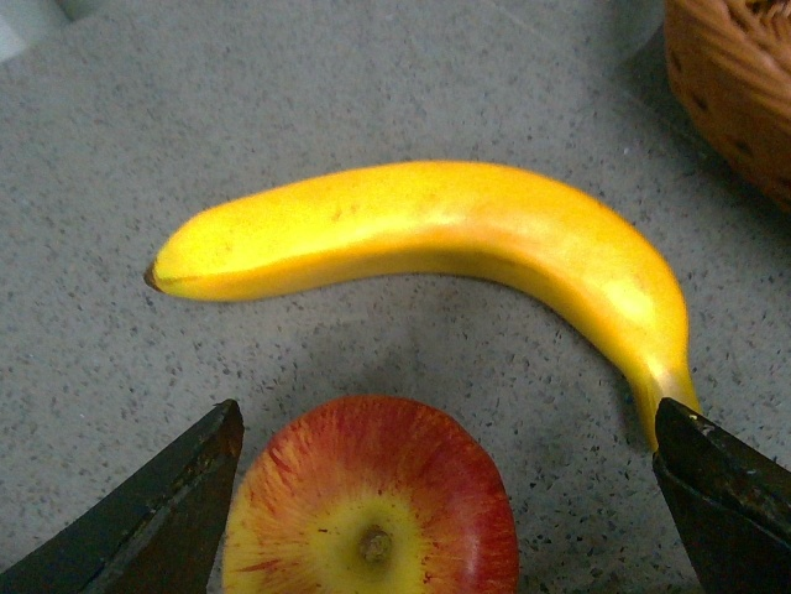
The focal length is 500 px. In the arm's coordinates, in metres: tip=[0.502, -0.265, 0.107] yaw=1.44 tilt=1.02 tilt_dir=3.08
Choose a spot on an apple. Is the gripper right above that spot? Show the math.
Apple: at (372, 495)
Spot straight below the gripper: (438, 420)
Gap right in the image ≈ -0.014 m
Gap up in the image ≈ -0.016 m
Image right, in the arm's axes = (cos(yaw), sin(yaw)) = (cos(1.44), sin(1.44)) = (0.130, 0.991)
Image up, in the arm's axes = (-sin(yaw), cos(yaw)) = (-0.991, 0.130)
Move = gap right × image right + gap up × image up = -0.014 × (0.130, 0.991) + (-0.016) × (-0.991, 0.130) = (0.014, -0.016) m
Goal = tip + move = (0.502, -0.265) + (0.014, -0.016) = (0.516, -0.281) m
Distance to move = √(0.014² + (-0.016)²) = 0.021 m
Lined up (within 0.02 m)? 0.021 ≥ 0.02, so no
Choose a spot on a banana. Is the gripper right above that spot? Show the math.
Banana: at (514, 228)
Spot straight below the gripper: (438, 420)
Gap right in the image ≈ 0.027 m
Gap up in the image ≈ 0.066 m
Image right, in the arm's axes = (cos(yaw), sin(yaw)) = (cos(1.44), sin(1.44)) = (0.130, 0.991)
Image up, in the arm's axes = (-sin(yaw), cos(yaw)) = (-0.991, 0.130)
Move = gap right × image right + gap up × image up = 0.027 × (0.130, 0.991) + 0.066 × (-0.991, 0.130) = (-0.062, 0.035) m
Goal = tip + move = (0.502, -0.265) + (-0.062, 0.035) = (0.440, -0.230) m
Distance to move = √((-0.062)² + 0.035²) = 0.071 m
Lined up (within 0.02 m)? 0.071 ≥ 0.02, so no
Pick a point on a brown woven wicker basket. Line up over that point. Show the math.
Brown woven wicker basket: at (729, 46)
Spot straight below the gripper: (438, 420)
Gap right in the image ≈ 0.096 m
Gap up in the image ≈ 0.116 m
Image right, in the arm's axes = (cos(yaw), sin(yaw)) = (cos(1.44), sin(1.44)) = (0.130, 0.991)
Image up, in the arm's axes = (-sin(yaw), cos(yaw)) = (-0.991, 0.130)
Move = gap right × image right + gap up × image up = 0.096 × (0.130, 0.991) + 0.116 × (-0.991, 0.130) = (-0.102, 0.110) m
Goal = tip + move = (0.502, -0.265) + (-0.102, 0.110) = (0.400, -0.155) m
Distance to move = √((-0.102)² + 0.110²) = 0.150 m
Lined up before the move (within 0.02 m)? 0.150 ≥ 0.02, so no
